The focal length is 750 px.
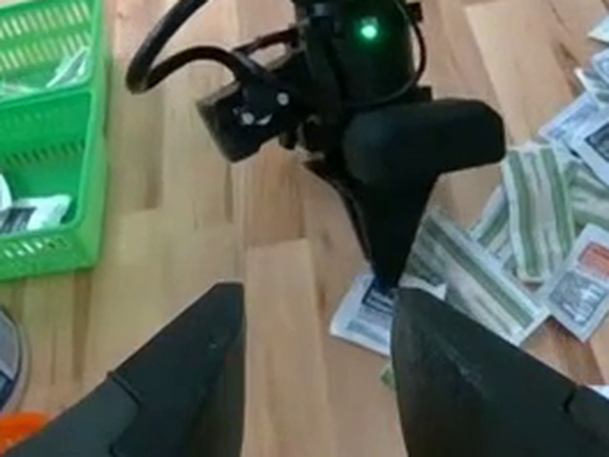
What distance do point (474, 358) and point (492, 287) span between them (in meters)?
0.341

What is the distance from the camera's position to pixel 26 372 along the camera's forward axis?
426 millimetres

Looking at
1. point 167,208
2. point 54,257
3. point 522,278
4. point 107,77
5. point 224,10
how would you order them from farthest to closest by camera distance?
point 224,10, point 107,77, point 167,208, point 54,257, point 522,278

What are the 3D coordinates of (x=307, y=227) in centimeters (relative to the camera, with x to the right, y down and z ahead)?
(0.1, -0.1, 46.0)

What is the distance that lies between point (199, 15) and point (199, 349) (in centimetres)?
56.5

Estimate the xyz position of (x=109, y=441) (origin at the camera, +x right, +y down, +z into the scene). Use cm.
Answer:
(-1.6, 1.8, 6.2)

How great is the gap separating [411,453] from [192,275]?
364 millimetres

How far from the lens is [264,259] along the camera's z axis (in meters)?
0.451

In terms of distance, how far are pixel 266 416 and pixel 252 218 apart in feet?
0.433

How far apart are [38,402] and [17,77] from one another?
11.58 inches

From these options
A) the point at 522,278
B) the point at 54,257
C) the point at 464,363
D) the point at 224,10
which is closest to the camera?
the point at 464,363

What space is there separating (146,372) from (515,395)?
0.120ft

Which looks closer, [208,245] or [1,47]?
[208,245]

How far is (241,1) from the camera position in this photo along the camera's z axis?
0.610 metres

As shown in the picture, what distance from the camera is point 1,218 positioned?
49.5 centimetres

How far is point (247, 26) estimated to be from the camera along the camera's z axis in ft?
1.933

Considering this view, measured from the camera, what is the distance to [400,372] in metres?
0.102

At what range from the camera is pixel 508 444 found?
7.2cm

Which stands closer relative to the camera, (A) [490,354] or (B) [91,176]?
(A) [490,354]

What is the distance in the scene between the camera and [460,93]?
1.657ft

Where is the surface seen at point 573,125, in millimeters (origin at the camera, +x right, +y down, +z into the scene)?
(164, -63, 465)

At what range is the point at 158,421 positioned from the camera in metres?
0.066

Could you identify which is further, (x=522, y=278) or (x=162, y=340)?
(x=522, y=278)
